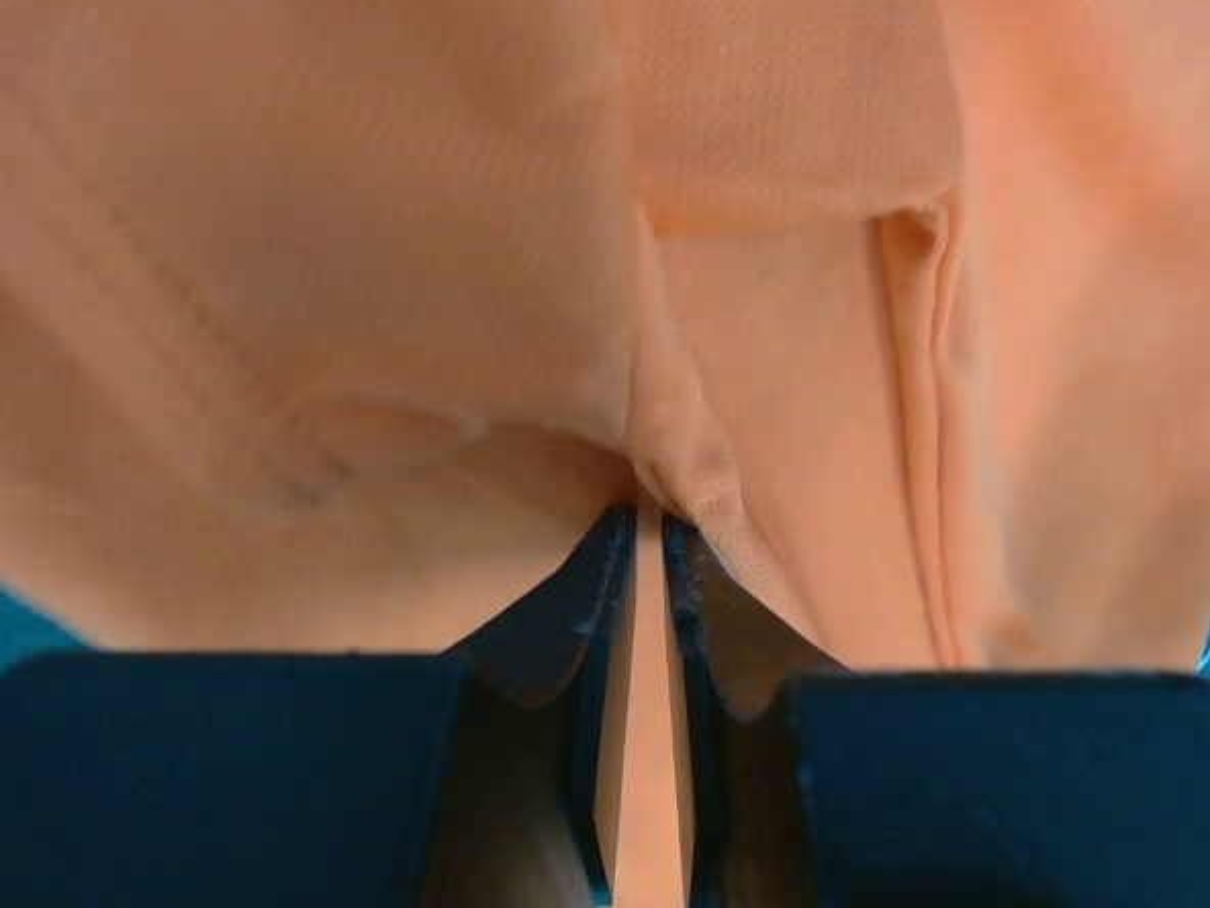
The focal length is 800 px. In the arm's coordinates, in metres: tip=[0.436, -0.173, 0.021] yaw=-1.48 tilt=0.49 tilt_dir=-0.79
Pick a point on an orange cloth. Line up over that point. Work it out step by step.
Orange cloth: at (865, 242)
Spot straight below the gripper: (647, 528)
Gap right in the picture ~ 0.040 m
Gap up in the picture ~ 0.051 m
Picture right, in the arm's axes = (cos(yaw), sin(yaw)) = (cos(-1.48), sin(-1.48)) = (0.091, -0.996)
Picture up, in the arm's axes = (-sin(yaw), cos(yaw)) = (0.996, 0.091)
Move = gap right * picture right + gap up * picture up = 0.040 * (0.091, -0.996) + 0.051 * (0.996, 0.091) = (0.054, -0.035) m
Goal = tip + move = (0.436, -0.173) + (0.054, -0.035) = (0.490, -0.208) m
Length of the move = sqrt(0.054**2 + (-0.035)**2) = 0.064 m
Already lined up (within 0.02 m)? 0.064 >= 0.02, so no
